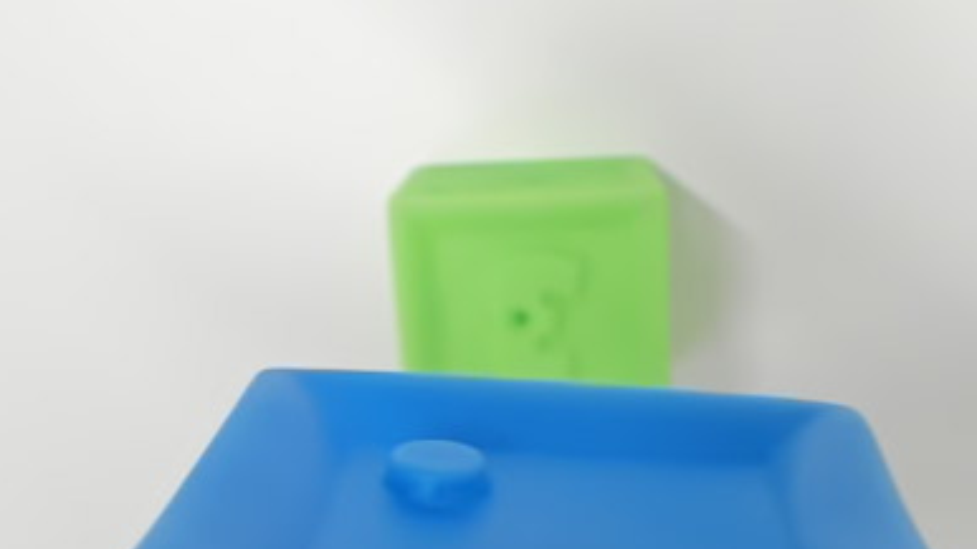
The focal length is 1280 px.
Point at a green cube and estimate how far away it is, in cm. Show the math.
Position in the image: (527, 269)
Edges: (394, 265), (670, 272)
Size in pixels = √((670 - 394)² + (272 - 265)²) = 276 px
True size ≈ 5.4 cm
Depth = focal length · true size / size in pixels = 1280 · 5.4 / 276 = 25.0 cm
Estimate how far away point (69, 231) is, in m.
0.300
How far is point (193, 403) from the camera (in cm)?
31.2
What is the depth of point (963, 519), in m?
0.321
